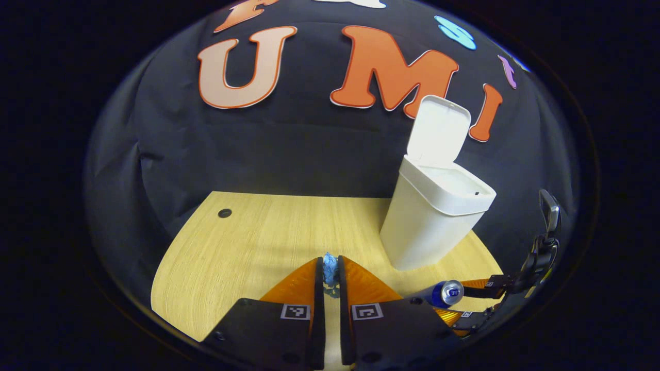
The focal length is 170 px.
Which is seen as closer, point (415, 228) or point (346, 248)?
point (415, 228)

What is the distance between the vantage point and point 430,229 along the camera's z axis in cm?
26.4

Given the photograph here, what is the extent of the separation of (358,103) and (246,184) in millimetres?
450

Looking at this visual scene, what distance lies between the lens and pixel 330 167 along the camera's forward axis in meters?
0.498

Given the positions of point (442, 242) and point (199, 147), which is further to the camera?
point (199, 147)

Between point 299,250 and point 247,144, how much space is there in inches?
14.32

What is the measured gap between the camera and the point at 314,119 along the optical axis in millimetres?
387

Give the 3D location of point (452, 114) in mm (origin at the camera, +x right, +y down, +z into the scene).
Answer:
(307, -214, 285)

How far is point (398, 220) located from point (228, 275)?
45.6 centimetres

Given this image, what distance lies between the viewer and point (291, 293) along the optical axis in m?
0.074

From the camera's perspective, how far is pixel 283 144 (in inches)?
16.85

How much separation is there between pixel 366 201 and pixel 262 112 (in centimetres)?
48.0

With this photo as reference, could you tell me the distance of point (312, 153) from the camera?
0.460 meters

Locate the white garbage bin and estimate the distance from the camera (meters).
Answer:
[430,226], 0.262 meters

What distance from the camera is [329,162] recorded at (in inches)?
19.07

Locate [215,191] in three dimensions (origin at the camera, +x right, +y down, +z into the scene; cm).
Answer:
(-42.9, 0.8, 51.8)

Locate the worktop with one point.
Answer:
[248, 242]

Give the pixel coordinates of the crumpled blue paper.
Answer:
(330, 268)

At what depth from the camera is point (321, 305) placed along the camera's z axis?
0.207 ft

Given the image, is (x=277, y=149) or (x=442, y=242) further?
(x=277, y=149)
